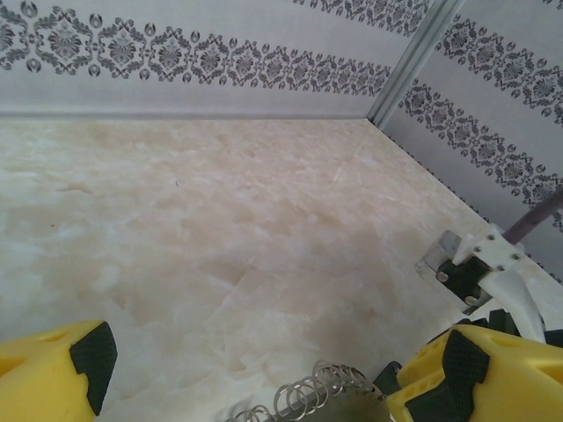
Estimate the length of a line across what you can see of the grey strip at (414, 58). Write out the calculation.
Physical span ~ 4.5 cm
Edges: (405, 53), (423, 64)
Apparent span = sqrt((423 - 405)**2 + (64 - 53)**2) = 21 px
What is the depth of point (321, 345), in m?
0.299
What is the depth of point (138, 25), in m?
0.398
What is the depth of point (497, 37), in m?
0.620
